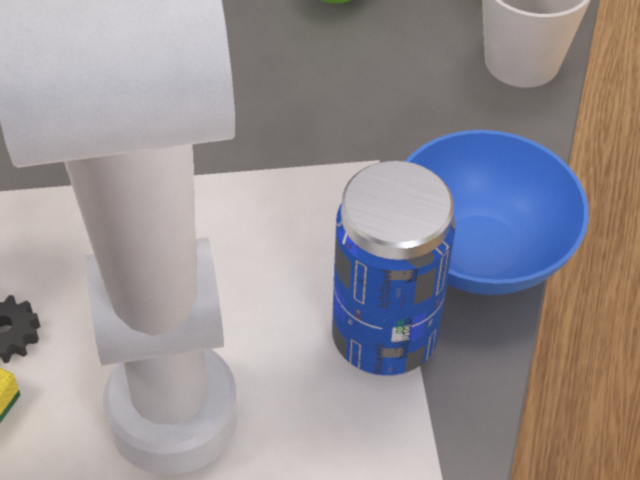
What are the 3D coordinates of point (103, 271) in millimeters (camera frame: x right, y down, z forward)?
(-98, 14, 574)

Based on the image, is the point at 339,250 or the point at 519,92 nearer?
the point at 339,250

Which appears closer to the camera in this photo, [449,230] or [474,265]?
[449,230]

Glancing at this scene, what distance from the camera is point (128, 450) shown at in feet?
2.494

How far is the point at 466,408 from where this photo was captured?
80.6 cm

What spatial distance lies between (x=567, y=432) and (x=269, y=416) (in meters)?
1.079

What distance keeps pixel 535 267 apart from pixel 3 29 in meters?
0.564

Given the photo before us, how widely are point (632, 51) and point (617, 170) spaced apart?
0.290 m

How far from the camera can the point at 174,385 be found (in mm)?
722

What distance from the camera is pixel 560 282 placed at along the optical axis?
195.5 centimetres

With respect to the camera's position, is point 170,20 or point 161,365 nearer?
point 170,20

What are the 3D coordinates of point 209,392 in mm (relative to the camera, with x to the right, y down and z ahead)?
(-67, 92, 769)

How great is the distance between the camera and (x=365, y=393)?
81.0 cm

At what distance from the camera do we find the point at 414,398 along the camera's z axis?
0.809m

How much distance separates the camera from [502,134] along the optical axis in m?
0.882

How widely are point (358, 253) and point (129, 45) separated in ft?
1.251

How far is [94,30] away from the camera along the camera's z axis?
0.357 meters
